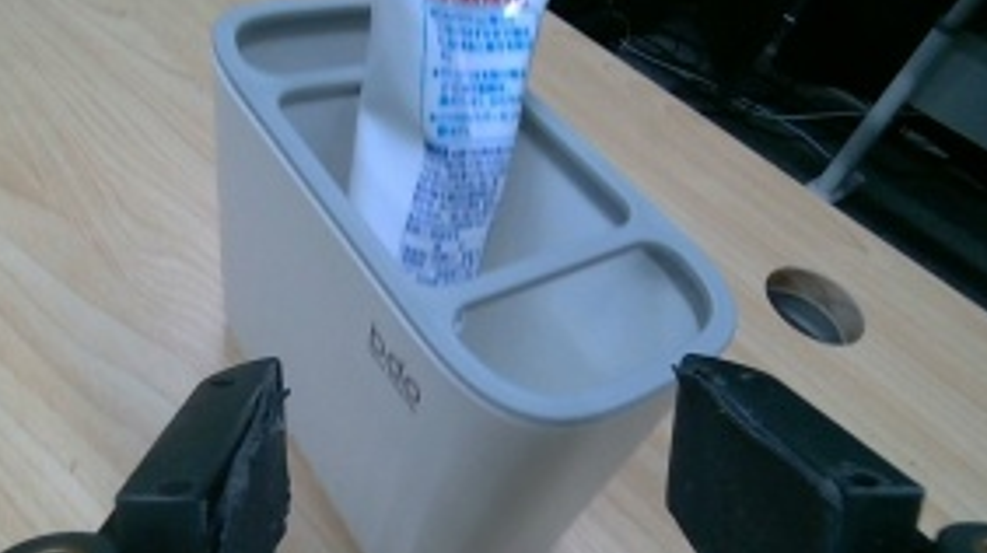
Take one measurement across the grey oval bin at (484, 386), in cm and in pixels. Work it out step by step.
Actual size ≈ 13.8 cm
Edge pixels: (219, 121), (607, 474)
Size in pixels = √((607 − 219)² + (474 − 121)²) = 525 px
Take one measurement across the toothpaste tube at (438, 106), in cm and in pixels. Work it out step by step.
Actual size ≈ 4.0 cm
Edge pixels: (363, 97), (520, 116)
Size in pixels = √((520 − 363)² + (116 − 97)²) = 158 px
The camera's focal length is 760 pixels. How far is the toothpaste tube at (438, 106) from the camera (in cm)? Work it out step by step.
Distance from the camera = focal length × actual size / size in pixels = 760 × 4.0 / 158 = 19.2 cm
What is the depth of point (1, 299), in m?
0.27
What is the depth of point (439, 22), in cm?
17.9
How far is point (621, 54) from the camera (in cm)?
190.9
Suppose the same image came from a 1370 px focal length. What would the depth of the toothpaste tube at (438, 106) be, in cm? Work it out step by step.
Distance from the camera = focal length × actual size / size in pixels = 1370 × 4.0 / 158 = 34.7 cm
